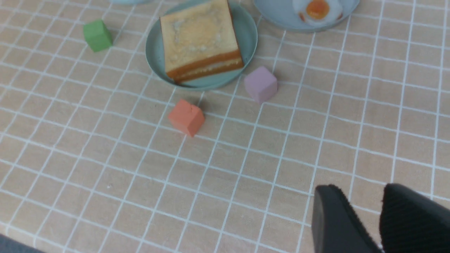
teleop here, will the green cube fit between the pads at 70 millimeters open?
yes
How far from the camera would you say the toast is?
482 millimeters
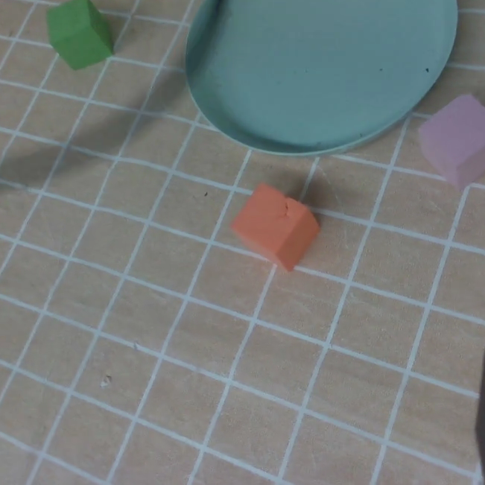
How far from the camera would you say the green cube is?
503 millimeters
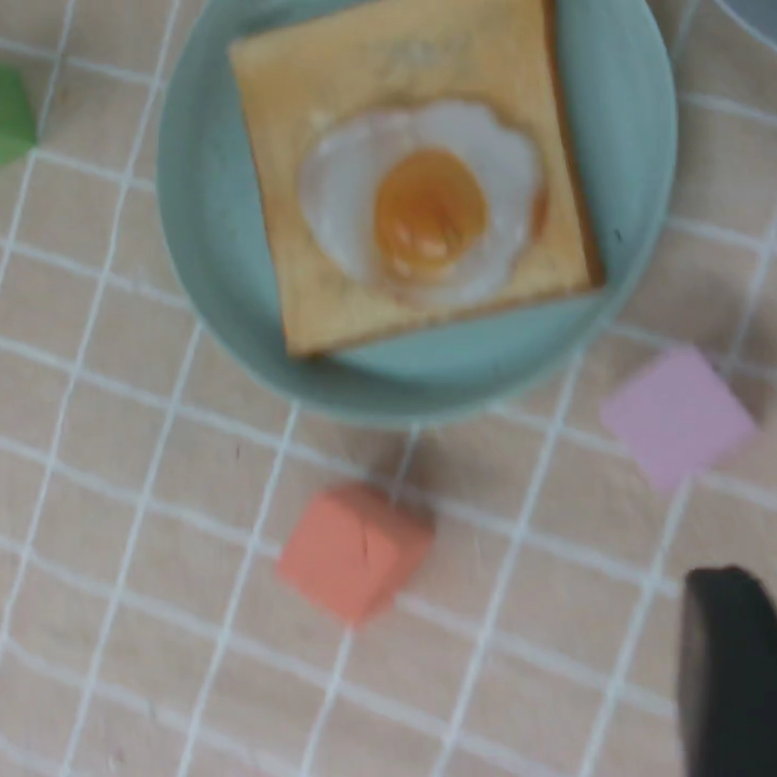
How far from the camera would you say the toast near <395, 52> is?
332 millimeters
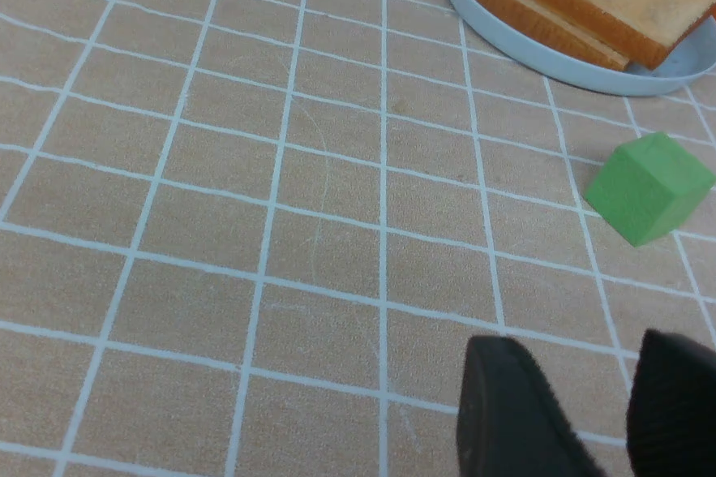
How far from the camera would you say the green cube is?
322 millimeters
